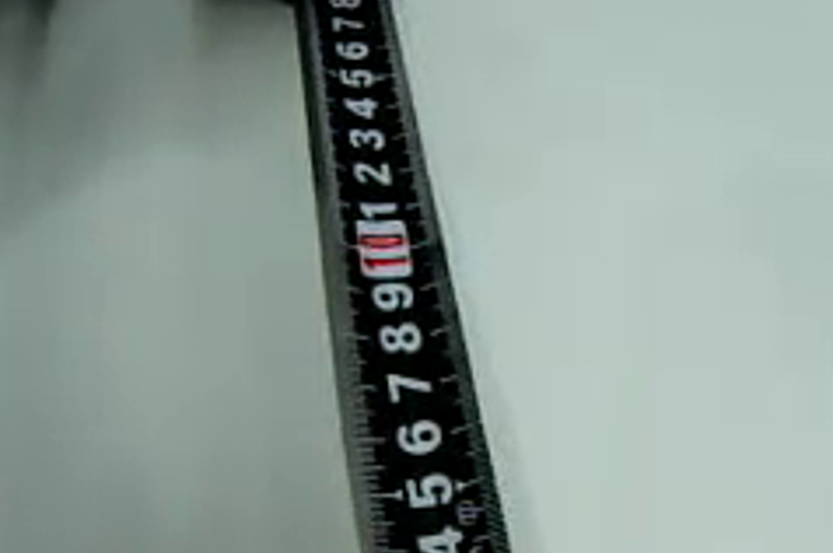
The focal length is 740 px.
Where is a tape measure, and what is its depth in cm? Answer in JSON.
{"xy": [432, 523], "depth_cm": 11.7}
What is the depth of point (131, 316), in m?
0.157
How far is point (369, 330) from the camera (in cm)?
13.0
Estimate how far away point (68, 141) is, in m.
0.177
